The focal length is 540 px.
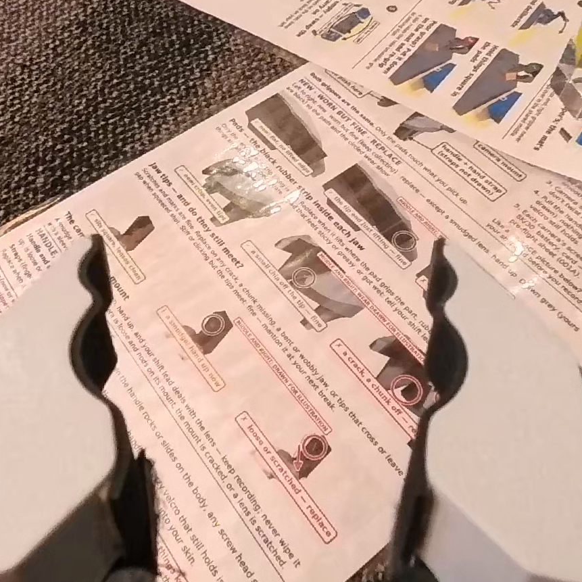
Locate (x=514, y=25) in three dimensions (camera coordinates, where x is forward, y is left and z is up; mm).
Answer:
(428, -172, 205)

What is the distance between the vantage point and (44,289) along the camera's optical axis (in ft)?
0.356

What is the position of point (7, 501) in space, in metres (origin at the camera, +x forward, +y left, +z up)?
(0.068, 0.036, -0.027)

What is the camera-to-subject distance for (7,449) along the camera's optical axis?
0.245 ft

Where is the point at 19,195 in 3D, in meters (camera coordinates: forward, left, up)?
(0.362, 0.183, 0.064)

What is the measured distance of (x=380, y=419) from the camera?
0.926ft

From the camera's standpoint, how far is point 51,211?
353 millimetres

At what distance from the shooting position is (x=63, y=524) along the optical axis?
65 mm

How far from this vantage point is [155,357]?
0.302 metres

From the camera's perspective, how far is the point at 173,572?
0.250m

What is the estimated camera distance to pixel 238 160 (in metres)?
0.370

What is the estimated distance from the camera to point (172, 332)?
0.309 meters
